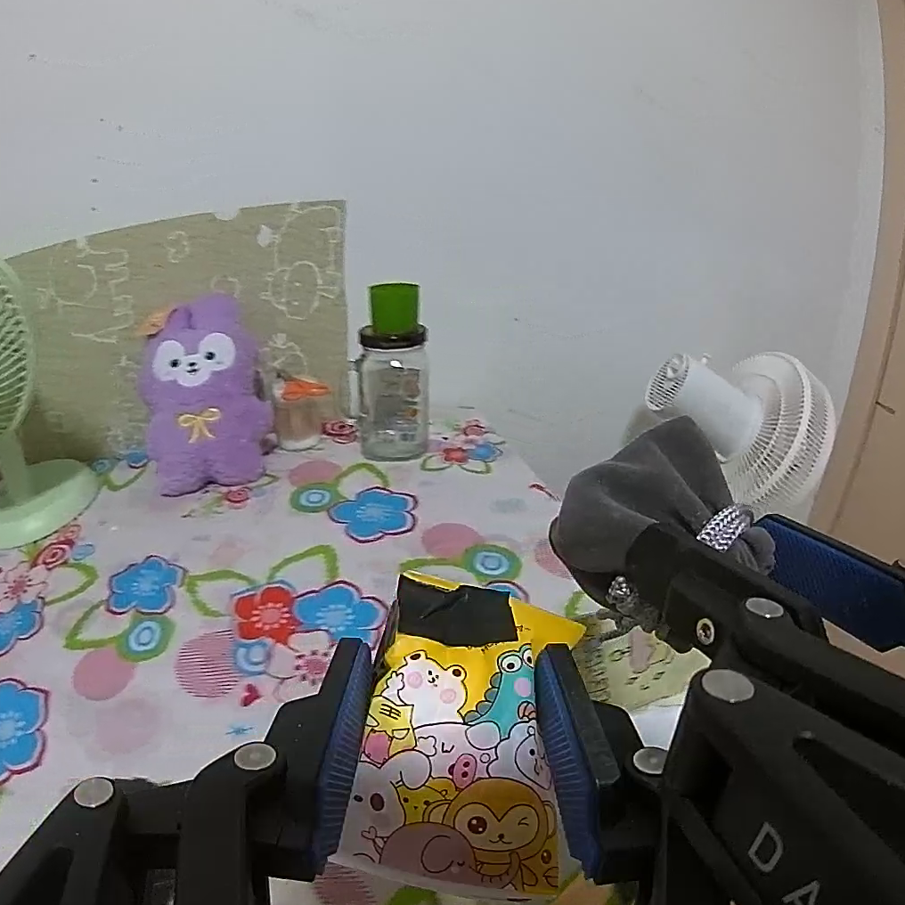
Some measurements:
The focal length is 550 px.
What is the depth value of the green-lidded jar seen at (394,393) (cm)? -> 56.1 cm
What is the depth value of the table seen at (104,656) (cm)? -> 34.1 cm
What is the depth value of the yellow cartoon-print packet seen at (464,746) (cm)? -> 10.4 cm
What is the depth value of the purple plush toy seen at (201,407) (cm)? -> 51.7 cm
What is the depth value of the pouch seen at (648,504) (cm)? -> 13.2 cm
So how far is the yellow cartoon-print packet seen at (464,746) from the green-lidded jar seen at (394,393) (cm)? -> 49.2 cm
